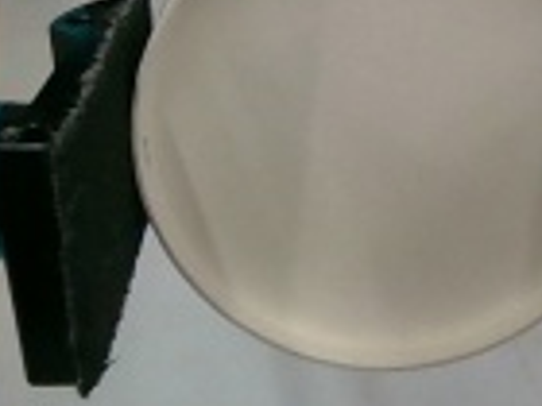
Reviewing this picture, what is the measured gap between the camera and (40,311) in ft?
0.264

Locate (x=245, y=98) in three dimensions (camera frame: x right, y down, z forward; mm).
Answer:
(-3, -11, 86)

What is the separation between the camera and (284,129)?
3.42 inches

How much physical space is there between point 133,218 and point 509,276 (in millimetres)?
42

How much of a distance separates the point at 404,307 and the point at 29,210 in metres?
0.042

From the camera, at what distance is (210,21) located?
8.3cm

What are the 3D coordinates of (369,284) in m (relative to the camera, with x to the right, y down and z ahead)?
(0.011, 0.009, 0.093)

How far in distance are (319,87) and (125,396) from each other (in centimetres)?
16.6

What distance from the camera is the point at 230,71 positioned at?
86 mm

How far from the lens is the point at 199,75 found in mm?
86

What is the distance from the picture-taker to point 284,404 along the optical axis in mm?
229

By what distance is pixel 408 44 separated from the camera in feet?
0.271

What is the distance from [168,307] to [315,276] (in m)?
0.160

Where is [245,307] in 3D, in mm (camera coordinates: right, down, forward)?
(-3, 11, 96)

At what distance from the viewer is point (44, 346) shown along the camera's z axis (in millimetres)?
83

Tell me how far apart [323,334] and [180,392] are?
0.472 feet

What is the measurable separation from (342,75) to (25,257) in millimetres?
35

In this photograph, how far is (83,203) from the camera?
0.080 metres
